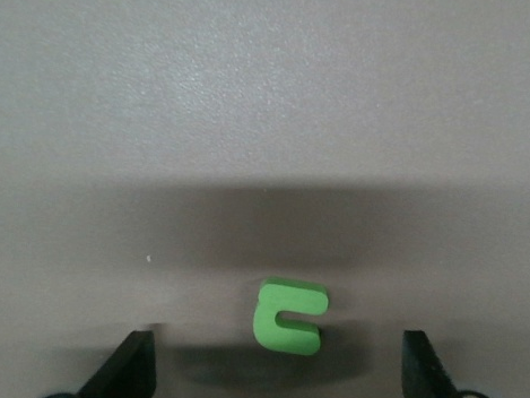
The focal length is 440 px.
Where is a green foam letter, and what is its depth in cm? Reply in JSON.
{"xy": [268, 317], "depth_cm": 15.1}
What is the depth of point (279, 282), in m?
0.153
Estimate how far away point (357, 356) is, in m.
0.160
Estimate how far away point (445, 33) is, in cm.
15.3
